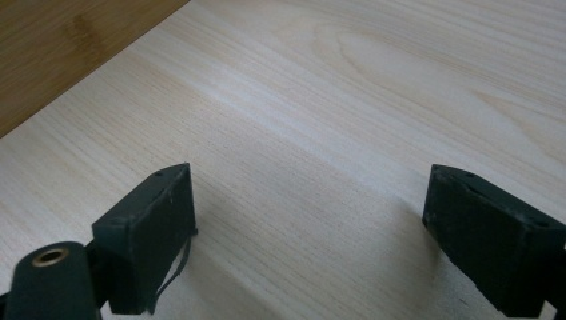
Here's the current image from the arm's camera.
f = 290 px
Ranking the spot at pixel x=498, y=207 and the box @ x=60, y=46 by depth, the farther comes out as the box @ x=60, y=46.
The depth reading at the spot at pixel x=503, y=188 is 10.9 centimeters.
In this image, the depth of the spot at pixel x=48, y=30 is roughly 13.2 centimeters.
